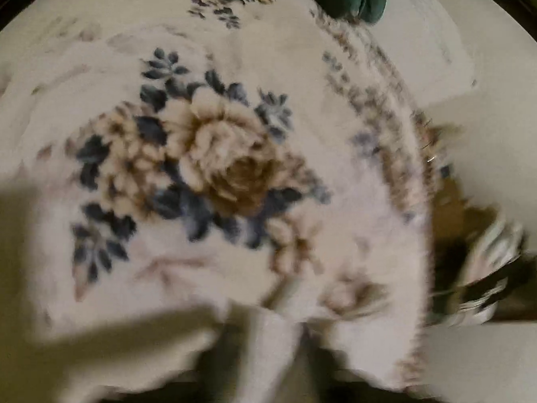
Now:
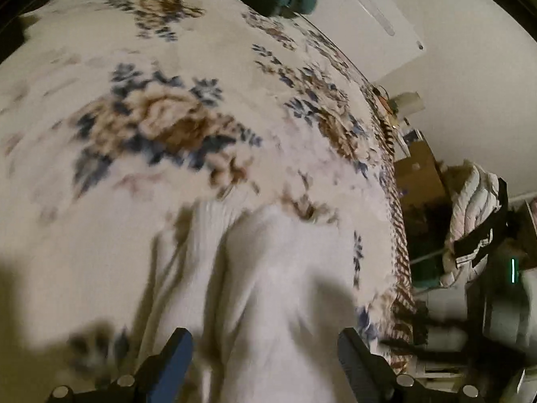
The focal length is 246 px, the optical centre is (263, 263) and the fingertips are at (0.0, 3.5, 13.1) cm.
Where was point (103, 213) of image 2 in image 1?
[122, 321]
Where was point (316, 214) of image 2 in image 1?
[371, 295]
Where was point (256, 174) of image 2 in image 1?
[321, 247]
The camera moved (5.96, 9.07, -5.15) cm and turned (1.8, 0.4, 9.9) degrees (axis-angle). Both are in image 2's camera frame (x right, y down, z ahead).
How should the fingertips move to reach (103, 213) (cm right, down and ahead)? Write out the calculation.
Match in image 1: (122, 321)
Lens distortion: too large to triangulate
Depth ~ 17.0 cm
Right of the camera ~ -13.3 cm
Down from the camera ~ -4.2 cm
Offset = (right, down, depth) - fingertips = (-13.3, -4.2, 17.0) - (0.0, 3.5, 13.1) = (-13.3, -7.7, 3.9) cm
Is that point where the fingertips would close? no
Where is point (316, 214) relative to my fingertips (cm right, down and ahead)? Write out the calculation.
Match in image 1: (371, 295)
Lens distortion: small
With the camera's turn undone = (371, 295) rotated by (-1.8, -0.4, -9.9) degrees = (374, 284)
Shift in y = 284 - 214 = 70 px
Pixels from centre = 284 - 263 = 21 px
Depth = (focal length * move down - pixels from centre * move ahead) / shift = (246 * 9.07 - 21 * (-5.15)) / 70 = (2231.22 - (-108.15)) / 70 = 2339.37 / 70 = 33.4 cm
Right of the camera ~ 7.5 cm
Down from the camera ~ -6.9 cm
Offset = (right, down, depth) - fingertips = (7.5, -6.9, 33.4) - (0.0, 3.5, 13.1) = (7.5, -10.4, 20.3) cm
Is that point where the fingertips would close? no
